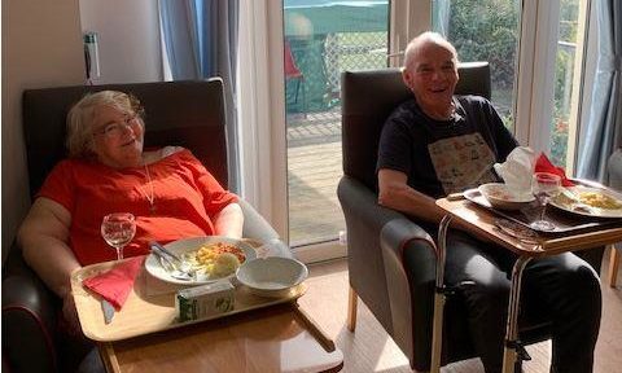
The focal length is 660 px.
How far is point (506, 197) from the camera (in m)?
1.629
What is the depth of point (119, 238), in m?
1.600
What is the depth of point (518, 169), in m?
1.684
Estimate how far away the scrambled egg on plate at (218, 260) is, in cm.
154.3
